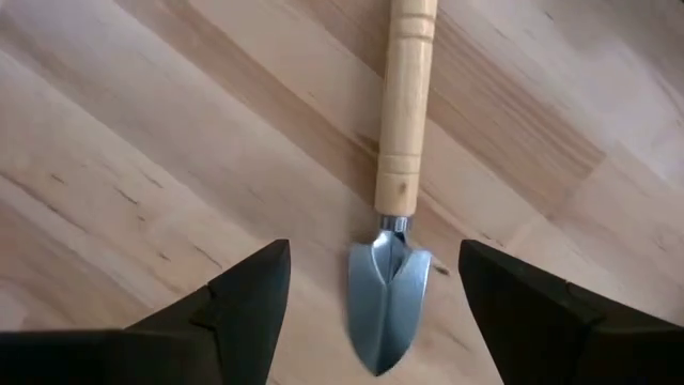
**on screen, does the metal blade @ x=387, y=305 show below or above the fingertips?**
Below.

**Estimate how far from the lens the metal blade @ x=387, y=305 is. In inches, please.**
6 inches.

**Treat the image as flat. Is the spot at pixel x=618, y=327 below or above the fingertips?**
Below.

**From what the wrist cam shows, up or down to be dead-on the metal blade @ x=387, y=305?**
Down.

